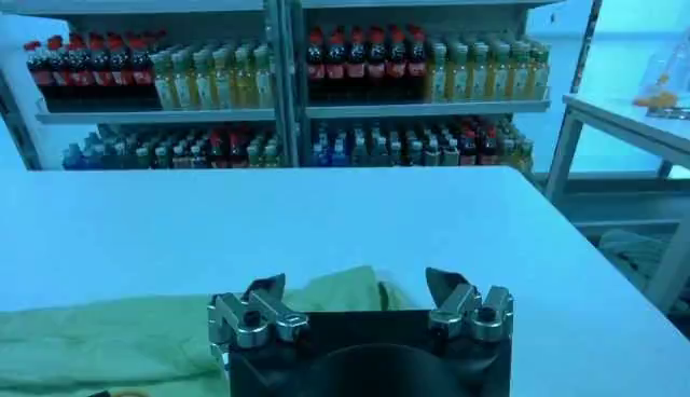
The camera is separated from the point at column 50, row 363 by 35.0 cm.
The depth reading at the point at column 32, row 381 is 33.3 cm.
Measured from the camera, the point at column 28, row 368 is 34.7 cm away.
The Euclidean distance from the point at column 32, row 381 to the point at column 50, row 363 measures 2.0 cm.
